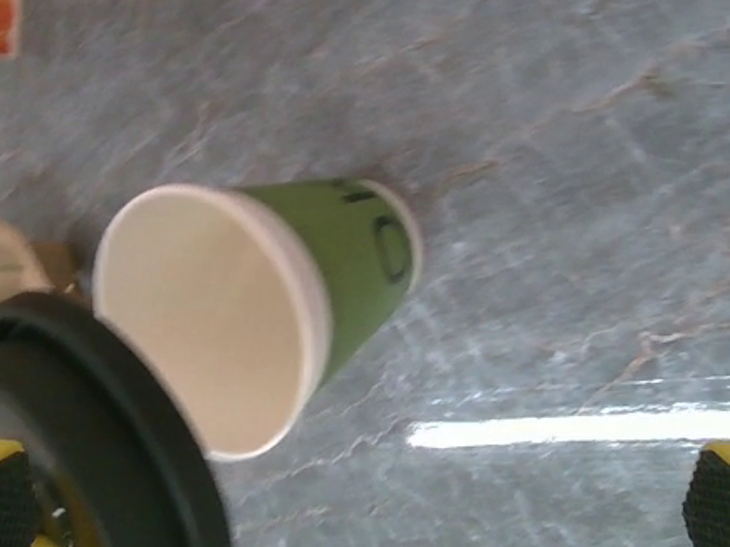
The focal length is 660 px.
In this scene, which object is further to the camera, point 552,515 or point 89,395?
point 552,515

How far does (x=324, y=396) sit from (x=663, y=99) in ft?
0.671

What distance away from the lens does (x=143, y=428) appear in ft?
0.429

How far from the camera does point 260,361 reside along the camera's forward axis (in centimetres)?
20.3

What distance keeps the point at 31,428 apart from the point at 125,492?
0.023m

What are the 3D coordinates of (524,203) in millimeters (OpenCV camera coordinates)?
(62, -28, 256)

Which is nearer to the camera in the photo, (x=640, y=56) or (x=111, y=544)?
(x=111, y=544)

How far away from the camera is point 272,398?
20.0 centimetres

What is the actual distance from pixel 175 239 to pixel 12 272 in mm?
237

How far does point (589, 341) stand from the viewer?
0.851ft

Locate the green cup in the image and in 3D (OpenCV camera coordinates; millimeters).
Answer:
[318,272], at (-14, -1, 197)

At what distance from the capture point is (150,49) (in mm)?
327

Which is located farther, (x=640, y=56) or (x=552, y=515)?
(x=552, y=515)

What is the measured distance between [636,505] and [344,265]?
15.9cm

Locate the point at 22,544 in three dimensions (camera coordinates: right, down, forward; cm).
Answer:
(-4.8, 3.8, 9.4)

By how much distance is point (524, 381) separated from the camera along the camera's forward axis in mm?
277

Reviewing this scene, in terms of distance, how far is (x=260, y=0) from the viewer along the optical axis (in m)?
0.288

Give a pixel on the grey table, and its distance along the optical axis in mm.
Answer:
(620,29), 223 mm

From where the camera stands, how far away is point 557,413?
0.274 meters
